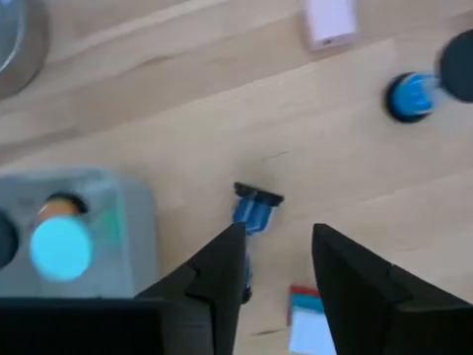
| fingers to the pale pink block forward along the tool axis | 8.4 inches. |
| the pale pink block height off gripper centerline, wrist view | Up: 3.8 inches. |
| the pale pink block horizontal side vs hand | Right. |
